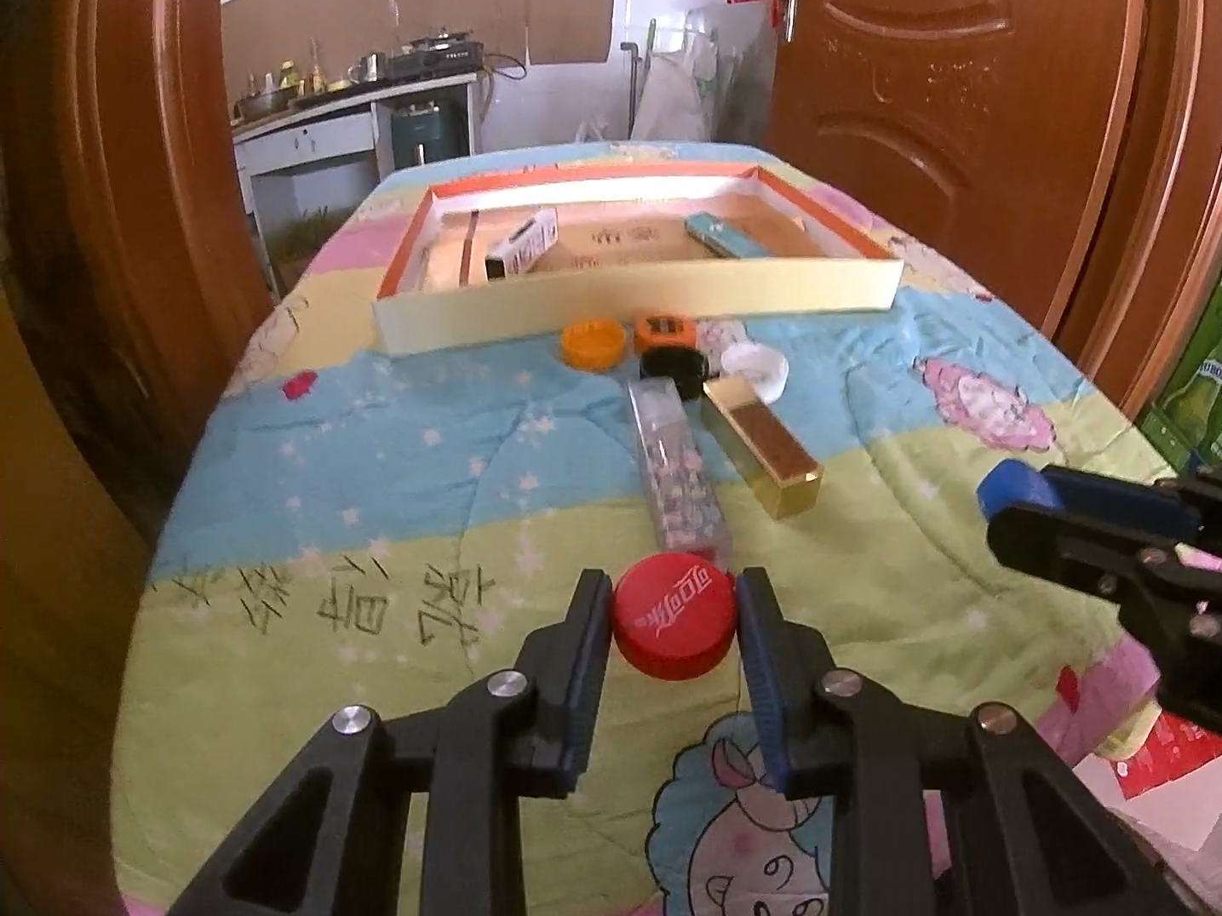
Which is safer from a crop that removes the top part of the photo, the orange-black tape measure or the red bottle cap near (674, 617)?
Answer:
The red bottle cap
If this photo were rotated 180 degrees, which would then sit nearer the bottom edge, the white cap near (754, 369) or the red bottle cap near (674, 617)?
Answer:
The white cap
